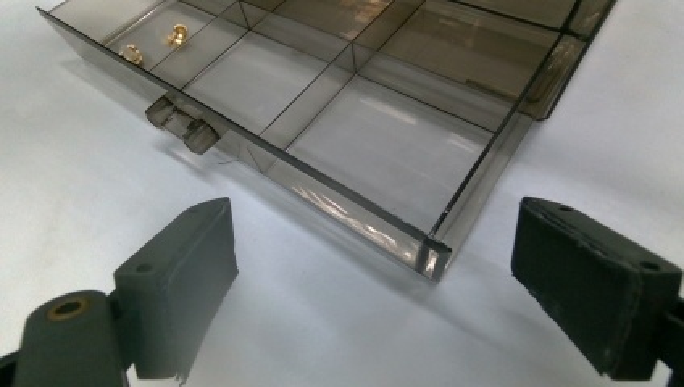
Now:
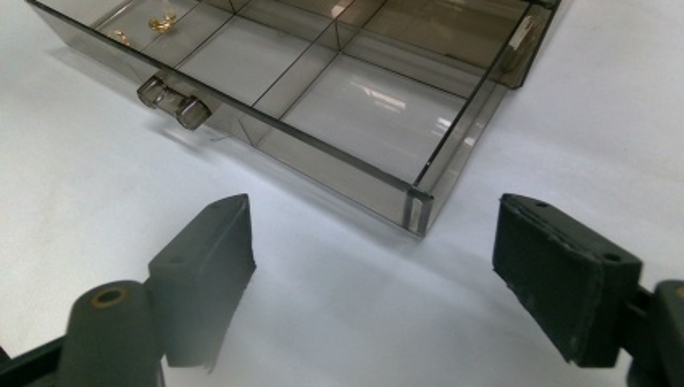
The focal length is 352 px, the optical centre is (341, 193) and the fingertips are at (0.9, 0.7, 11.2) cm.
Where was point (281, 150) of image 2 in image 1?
[290, 180]
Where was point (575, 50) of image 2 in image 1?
[607, 79]
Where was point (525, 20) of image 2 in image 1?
[556, 50]
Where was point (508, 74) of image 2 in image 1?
[534, 105]
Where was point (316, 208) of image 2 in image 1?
[325, 243]
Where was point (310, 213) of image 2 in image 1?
[318, 248]
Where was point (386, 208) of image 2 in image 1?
[398, 249]
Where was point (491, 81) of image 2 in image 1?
[516, 114]
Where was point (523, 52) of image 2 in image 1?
[550, 79]
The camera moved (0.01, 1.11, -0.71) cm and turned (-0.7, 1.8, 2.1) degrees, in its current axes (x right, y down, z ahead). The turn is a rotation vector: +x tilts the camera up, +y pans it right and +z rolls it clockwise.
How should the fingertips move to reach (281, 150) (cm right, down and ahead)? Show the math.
In image 1: (290, 180)
Lens distortion: small
Without the rotation = (290, 180) rotated by (0.7, -1.8, -2.1) degrees = (278, 178)
Shift in y = 178 - 150 = 28 px
Pixels from centre = 178 - 193 = -15 px
Depth = (focal length × move down - pixels from centre × move ahead) / shift = (352 × 1.11 - (-15) × (-0.71)) / 28 = (390.72 - 10.65) / 28 = 380.07 / 28 = 13.6 cm
Right of the camera = (x - centre x) × depth / focal length = (281 - 341) × 13.6 / 352 = -2.3 cm
Down from the camera = (y - centre y) × depth / focal length = (150 - 193) × 13.6 / 352 = -1.7 cm
Offset = (right, down, depth) - fingertips = (-2.3, -1.7, 13.6) - (0.9, 0.7, 11.2) = (-3.2, -2.4, 2.4) cm
Would the fingertips close on that exact spot? no
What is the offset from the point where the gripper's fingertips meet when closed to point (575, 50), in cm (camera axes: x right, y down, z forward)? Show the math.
In image 1: (607, 79)
Lens distortion: small
Without the rotation = (607, 79) rotated by (0.7, -1.8, -2.1) degrees = (587, 68)
Shift in y = 68 - 50 = 18 px
Pixels from centre = 68 - 193 = -125 px
Depth = (focal length × move down - pixels from centre × move ahead) / shift = (352 × 1.11 - (-125) × (-0.71)) / 18 = (390.72 - 88.75) / 18 = 301.97 / 18 = 16.8 cm
Right of the camera ≈ 11.3 cm
Down from the camera ≈ -6.9 cm
Offset = (right, down, depth) - fingertips = (11.3, -6.9, 16.8) - (0.9, 0.7, 11.2) = (10.4, -7.6, 5.6) cm
Would the fingertips close on that exact spot? no
